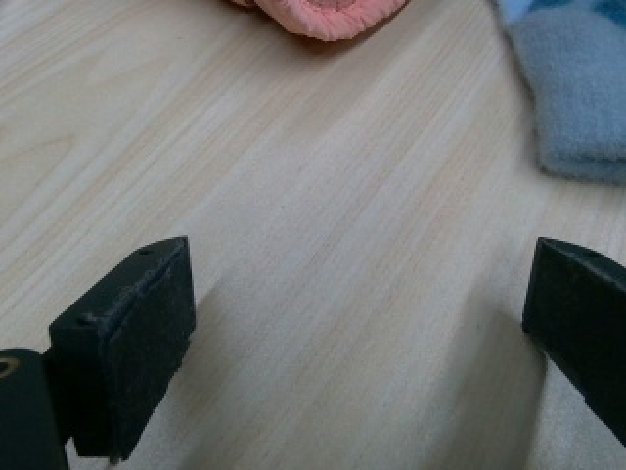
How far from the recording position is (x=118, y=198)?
12.1 centimetres

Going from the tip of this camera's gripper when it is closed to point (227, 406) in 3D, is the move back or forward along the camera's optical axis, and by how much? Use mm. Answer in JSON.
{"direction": "back", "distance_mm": 18}

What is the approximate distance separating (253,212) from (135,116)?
5.4 centimetres

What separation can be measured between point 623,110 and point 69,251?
0.16 m

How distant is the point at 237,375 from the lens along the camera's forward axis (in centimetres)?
9.8

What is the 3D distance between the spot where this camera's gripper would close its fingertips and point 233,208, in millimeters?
38

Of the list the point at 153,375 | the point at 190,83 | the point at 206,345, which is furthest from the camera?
the point at 190,83

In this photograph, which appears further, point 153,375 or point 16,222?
point 16,222

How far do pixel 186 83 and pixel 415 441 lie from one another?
0.413 feet

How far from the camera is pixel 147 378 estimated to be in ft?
0.22

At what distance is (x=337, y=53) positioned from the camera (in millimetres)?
148

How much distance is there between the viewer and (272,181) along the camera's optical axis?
12.3 centimetres

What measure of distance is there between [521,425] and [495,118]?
0.09 m

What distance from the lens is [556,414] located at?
9.3cm

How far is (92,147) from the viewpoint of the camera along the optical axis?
13.0 cm

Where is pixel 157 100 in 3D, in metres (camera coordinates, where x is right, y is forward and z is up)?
(-0.050, 0.139, 0.044)

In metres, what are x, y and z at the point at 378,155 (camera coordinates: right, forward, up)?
(0.020, 0.127, 0.024)

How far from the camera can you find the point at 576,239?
0.370 feet

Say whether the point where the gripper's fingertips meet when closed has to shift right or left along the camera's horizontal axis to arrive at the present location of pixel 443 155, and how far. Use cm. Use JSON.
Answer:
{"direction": "right", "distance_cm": 2.7}

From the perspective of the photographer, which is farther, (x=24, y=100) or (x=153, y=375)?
(x=24, y=100)

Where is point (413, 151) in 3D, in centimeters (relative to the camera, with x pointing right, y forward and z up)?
(3.1, 12.8, 2.5)

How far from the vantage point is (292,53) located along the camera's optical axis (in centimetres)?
14.9

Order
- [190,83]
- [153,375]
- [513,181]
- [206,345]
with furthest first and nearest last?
[190,83] > [513,181] > [206,345] > [153,375]

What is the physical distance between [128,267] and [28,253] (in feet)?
0.20

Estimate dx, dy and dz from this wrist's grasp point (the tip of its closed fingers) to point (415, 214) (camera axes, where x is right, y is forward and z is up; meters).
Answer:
(0.016, 0.004, 0.013)

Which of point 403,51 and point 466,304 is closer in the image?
point 466,304

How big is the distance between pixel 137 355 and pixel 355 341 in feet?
0.17
